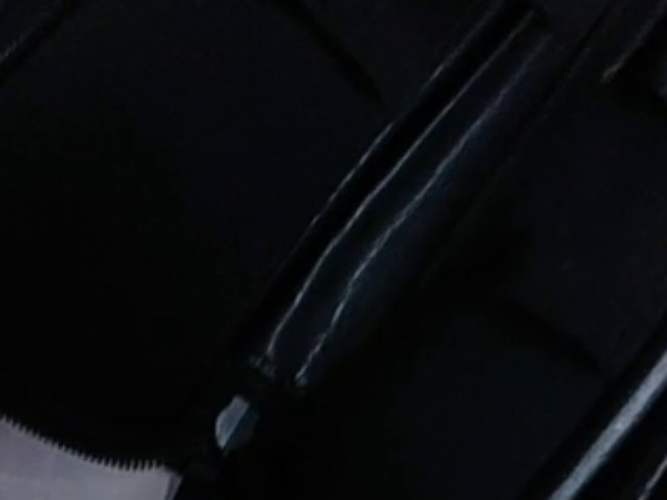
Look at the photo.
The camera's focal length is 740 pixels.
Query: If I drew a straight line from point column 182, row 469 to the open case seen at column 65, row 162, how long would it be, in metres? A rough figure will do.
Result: About 0.08m
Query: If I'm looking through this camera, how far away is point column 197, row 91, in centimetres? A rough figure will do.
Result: About 16cm
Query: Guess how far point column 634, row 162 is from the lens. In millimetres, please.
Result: About 170mm
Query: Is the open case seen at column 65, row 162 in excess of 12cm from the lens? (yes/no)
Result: Yes
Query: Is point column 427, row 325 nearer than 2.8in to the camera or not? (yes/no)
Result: No
